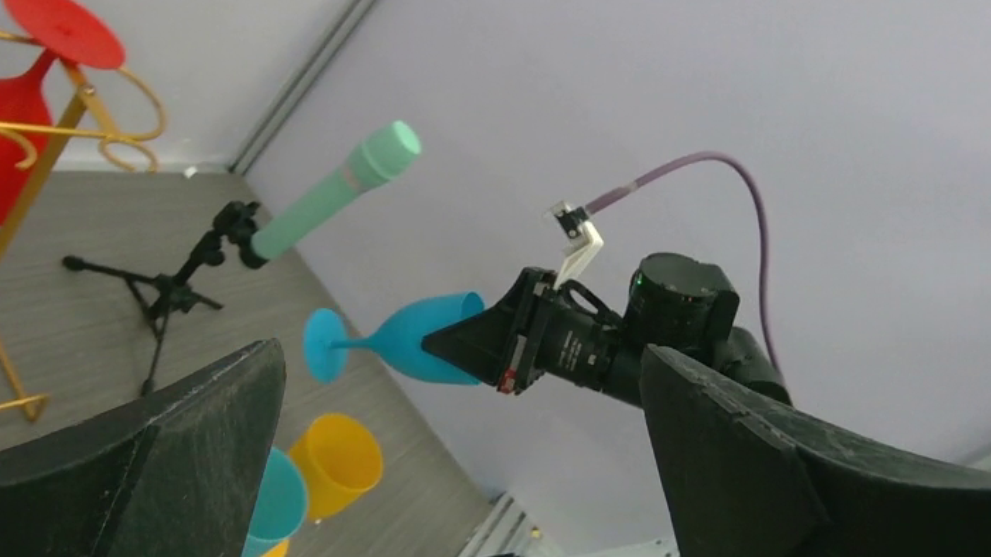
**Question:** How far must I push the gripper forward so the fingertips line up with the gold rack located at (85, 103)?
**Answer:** 252 mm

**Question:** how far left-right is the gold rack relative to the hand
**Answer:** left 243 mm

